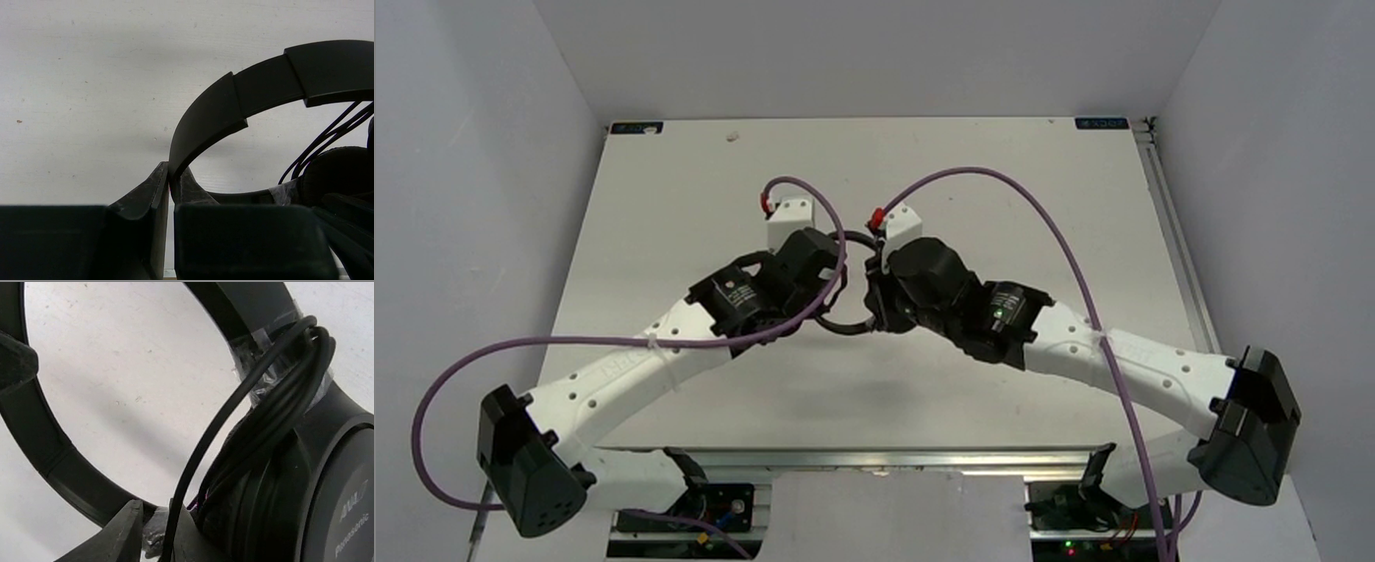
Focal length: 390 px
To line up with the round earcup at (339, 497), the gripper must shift right.
